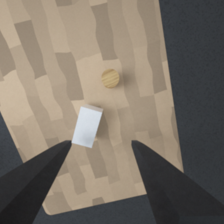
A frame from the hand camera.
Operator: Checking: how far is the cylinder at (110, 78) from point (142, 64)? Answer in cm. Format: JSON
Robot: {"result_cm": 8.7}
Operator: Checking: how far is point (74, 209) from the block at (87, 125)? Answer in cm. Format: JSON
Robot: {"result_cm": 25.3}
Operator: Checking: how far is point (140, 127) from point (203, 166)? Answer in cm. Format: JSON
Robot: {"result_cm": 19.2}
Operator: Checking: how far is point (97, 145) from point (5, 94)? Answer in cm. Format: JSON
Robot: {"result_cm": 22.5}
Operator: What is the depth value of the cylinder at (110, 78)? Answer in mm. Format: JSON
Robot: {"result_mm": 169}
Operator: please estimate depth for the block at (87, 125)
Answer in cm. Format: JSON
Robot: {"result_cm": 18.2}
